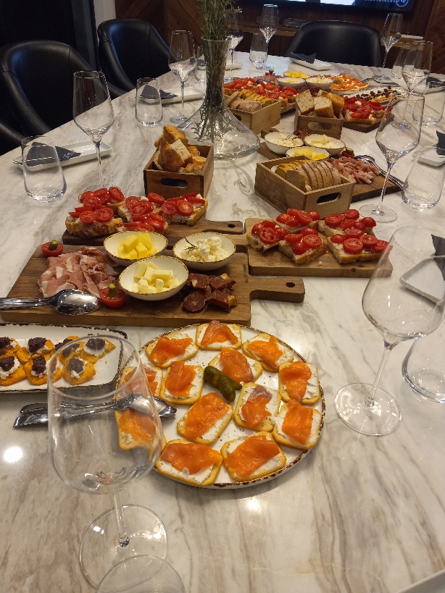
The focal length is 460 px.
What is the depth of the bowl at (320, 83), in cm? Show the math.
Edges: (305, 79), (331, 84)
Physical span ≈ 10.4 cm
Span in the image = √((331 - 305)² + (84 - 79)²) = 26 px
Depth = focal length × physical span / span in the image = 460 × 10.4 / 26 = 184.0 cm
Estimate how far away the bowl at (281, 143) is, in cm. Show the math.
Edges: (264, 140), (303, 145)
Physical span ≈ 10.6 cm
Span in the image = √((303 - 264)² + (145 - 140)²) = 39 px
Depth = focal length × physical span / span in the image = 460 × 10.6 / 39 = 125.0 cm
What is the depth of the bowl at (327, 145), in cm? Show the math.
Edges: (305, 136), (342, 151)
Physical span ≈ 10.3 cm
Span in the image = √((342 - 305)² + (151 - 136)²) = 40 px
Depth = focal length × physical span / span in the image = 460 × 10.3 / 40 = 118.5 cm
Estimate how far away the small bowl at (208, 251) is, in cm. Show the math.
Edges: (172, 251), (235, 251)
Physical span ≈ 10.8 cm
Span in the image = 235 - 172 = 63 px
Depth = focal length × physical span / span in the image = 460 × 10.8 / 63 = 78.9 cm
